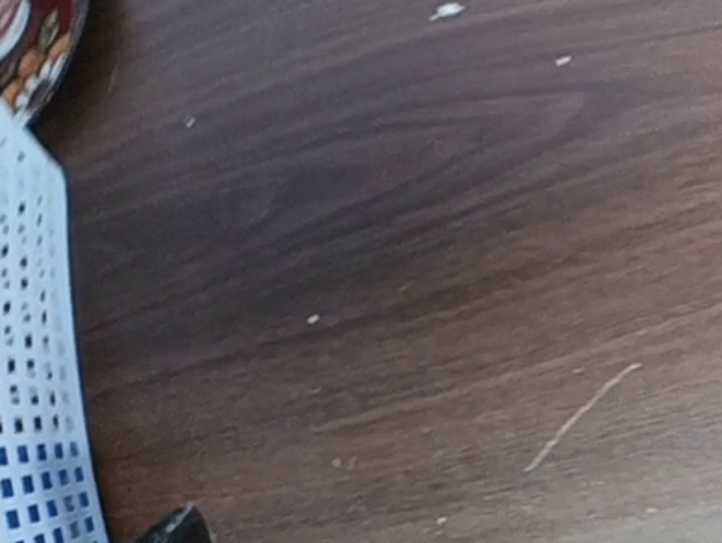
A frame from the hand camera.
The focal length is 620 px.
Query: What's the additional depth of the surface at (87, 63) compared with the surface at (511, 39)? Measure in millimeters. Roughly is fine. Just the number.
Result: 63
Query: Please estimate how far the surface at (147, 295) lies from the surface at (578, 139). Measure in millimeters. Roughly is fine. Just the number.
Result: 194
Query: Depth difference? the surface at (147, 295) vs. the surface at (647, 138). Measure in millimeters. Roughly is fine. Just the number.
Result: 48
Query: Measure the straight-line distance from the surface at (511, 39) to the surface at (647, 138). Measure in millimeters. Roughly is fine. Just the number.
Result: 70
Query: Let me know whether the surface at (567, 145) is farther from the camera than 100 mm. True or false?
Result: True.
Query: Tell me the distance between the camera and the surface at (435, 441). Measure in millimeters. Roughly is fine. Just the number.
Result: 223
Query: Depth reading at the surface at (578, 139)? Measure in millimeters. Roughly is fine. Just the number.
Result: 227
